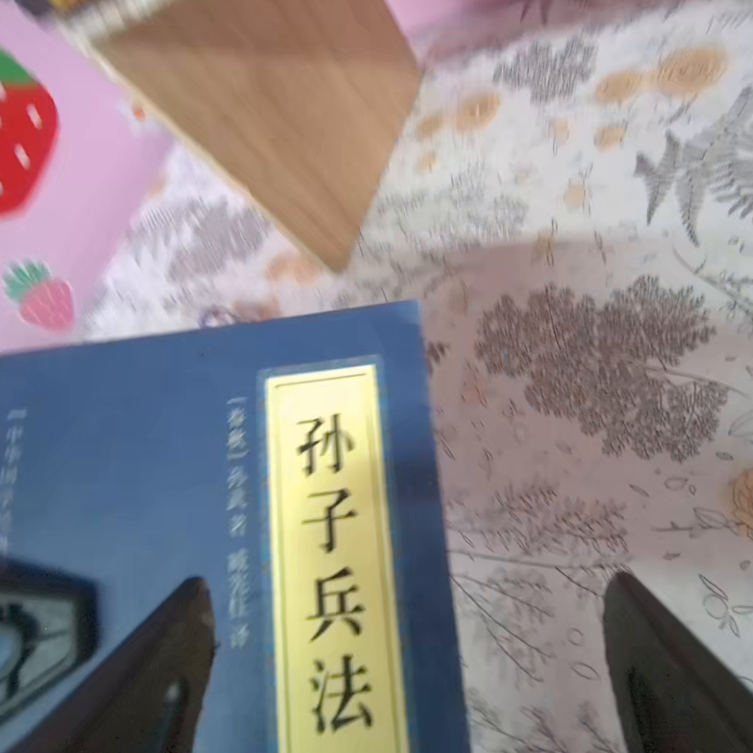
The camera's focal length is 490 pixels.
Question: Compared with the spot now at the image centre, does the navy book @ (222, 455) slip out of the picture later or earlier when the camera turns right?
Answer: earlier

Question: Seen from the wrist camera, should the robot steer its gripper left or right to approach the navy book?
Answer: left

